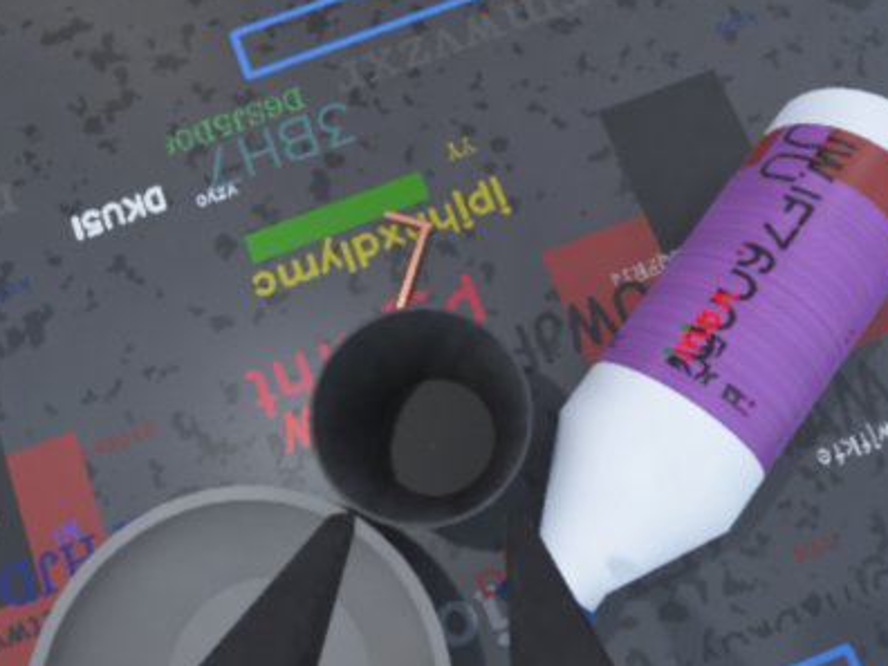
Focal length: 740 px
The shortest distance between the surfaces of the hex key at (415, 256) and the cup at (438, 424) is 18 mm.
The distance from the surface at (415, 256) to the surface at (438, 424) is 65 mm.
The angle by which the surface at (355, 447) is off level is 77 deg.
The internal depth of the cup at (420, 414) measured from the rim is 58 mm.
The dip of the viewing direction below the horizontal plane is 75 deg.
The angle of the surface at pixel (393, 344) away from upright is 8 deg.
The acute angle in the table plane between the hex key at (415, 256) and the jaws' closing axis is 74 deg.
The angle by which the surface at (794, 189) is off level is 27 deg.
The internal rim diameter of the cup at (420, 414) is 61 mm.
